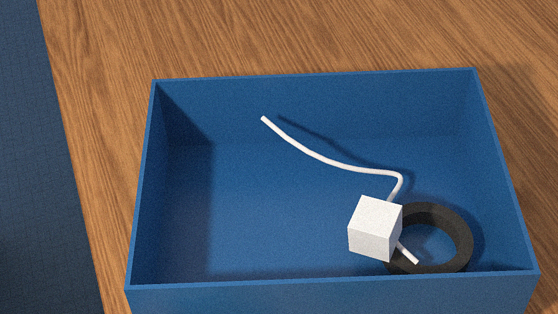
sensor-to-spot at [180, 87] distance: 0.895 metres.
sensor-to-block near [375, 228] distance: 0.772 metres.
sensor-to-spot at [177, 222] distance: 0.888 metres.
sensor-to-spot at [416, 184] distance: 0.918 metres.
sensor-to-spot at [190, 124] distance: 0.943 metres.
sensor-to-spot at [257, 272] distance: 0.837 metres.
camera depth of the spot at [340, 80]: 0.893 metres.
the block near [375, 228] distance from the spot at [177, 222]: 0.256 metres.
